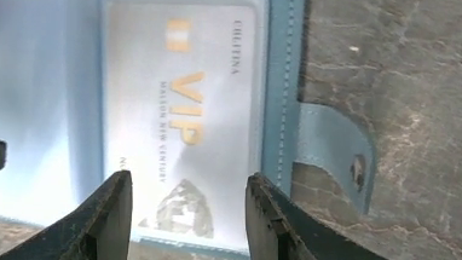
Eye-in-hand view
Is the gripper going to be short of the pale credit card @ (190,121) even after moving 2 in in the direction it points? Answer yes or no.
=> No.
